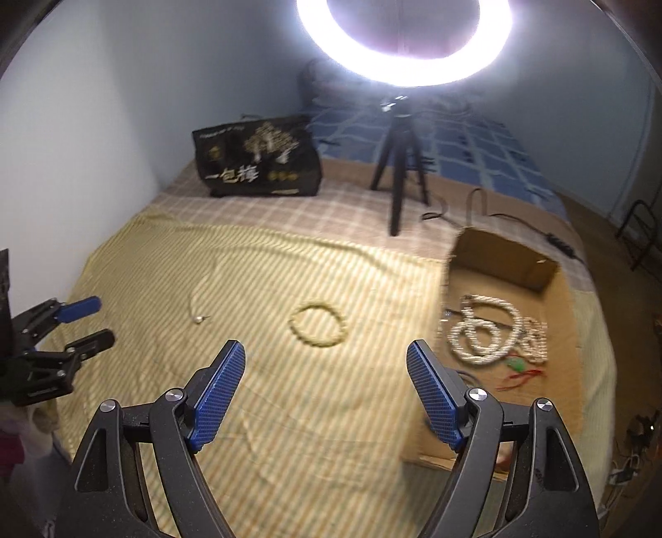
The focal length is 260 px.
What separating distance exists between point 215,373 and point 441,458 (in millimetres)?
211

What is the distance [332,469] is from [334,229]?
1.036ft

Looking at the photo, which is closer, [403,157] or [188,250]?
[403,157]

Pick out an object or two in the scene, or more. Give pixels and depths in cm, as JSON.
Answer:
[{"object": "box", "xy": [508, 256], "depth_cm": 26.8}]

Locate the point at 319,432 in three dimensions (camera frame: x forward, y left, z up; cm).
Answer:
(20.3, 0.6, -14.5)

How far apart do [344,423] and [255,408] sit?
0.286 ft

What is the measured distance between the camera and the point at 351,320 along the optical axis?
28.0cm

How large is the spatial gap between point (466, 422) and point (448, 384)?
0.018 m

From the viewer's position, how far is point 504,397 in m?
0.194

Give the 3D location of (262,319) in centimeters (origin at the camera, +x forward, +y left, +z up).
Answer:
(28.6, 7.3, -5.1)

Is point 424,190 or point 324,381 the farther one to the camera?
point 424,190

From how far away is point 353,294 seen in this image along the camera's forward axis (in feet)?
0.987

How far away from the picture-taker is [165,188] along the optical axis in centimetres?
51.9

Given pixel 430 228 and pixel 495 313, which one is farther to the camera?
pixel 430 228

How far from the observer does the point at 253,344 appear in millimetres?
266

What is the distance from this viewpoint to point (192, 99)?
1.613ft

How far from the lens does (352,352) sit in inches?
10.01

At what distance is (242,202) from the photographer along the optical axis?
0.449 meters
